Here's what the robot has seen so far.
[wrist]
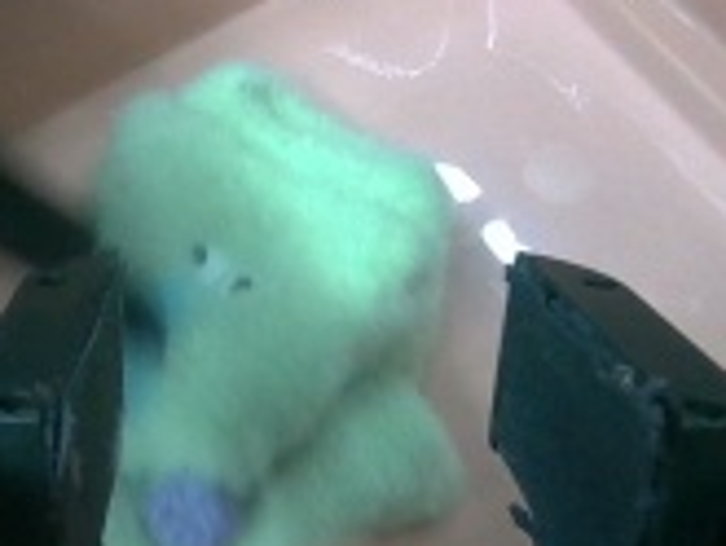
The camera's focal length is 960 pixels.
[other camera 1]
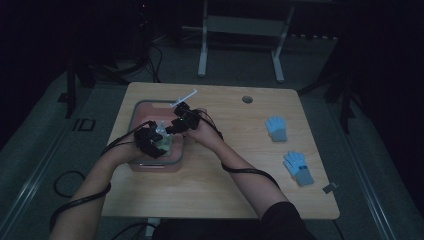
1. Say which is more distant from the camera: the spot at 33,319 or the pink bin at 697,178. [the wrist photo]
the pink bin at 697,178
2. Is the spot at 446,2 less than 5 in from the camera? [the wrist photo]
nope
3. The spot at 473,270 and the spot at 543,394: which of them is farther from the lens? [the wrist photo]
the spot at 473,270
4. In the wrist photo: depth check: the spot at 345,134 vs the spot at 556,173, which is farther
the spot at 556,173
